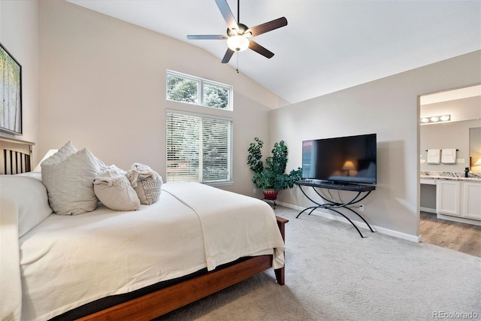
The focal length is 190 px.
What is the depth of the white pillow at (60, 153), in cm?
162.0
